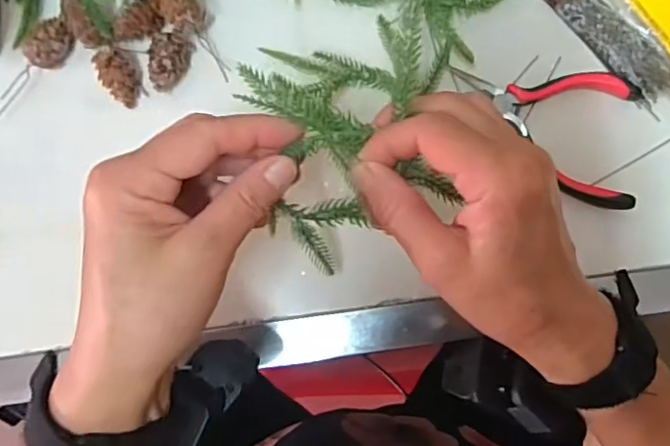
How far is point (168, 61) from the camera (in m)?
0.365
